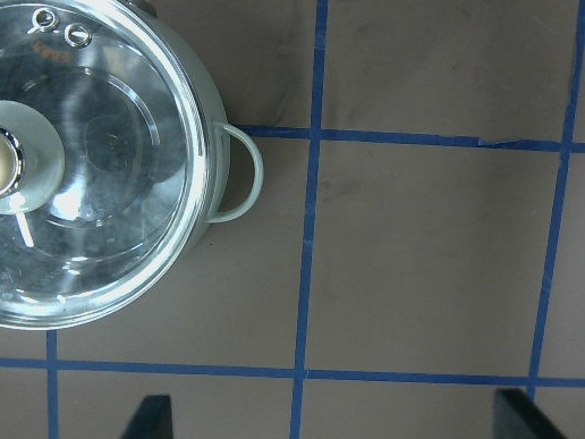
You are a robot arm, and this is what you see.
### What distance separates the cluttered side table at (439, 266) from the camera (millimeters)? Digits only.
not found

### Which one's nearer, the lid at (95, 199) or the spot at (126, 371)?
lid at (95, 199)

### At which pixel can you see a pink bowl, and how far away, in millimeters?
not in the image

